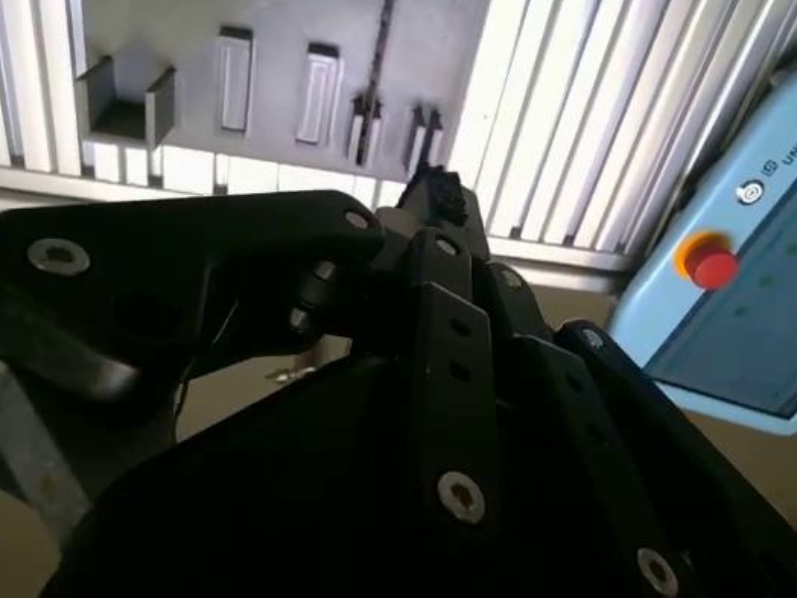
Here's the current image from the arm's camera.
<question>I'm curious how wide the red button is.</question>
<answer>That'd be about 3.0 centimetres.</answer>
